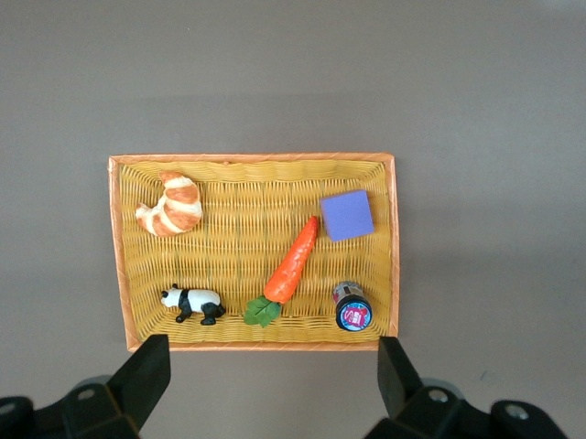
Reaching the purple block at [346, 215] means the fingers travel seventy-nine millimetres right, forty-five millimetres up and three hundred twenty-eight millimetres forward.
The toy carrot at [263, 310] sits three hundred seventy-four millimetres from the gripper's fingertips.
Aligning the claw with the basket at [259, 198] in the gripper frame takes forty-seven millimetres left and sixty-six millimetres up.
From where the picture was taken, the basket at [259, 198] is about five hundred forty-nine millimetres away.
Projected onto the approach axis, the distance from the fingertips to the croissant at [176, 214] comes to three hundred forty millimetres.
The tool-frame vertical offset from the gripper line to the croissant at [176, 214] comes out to forty-five millimetres up.
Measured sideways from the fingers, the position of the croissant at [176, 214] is one hundred fifty-nine millimetres left.
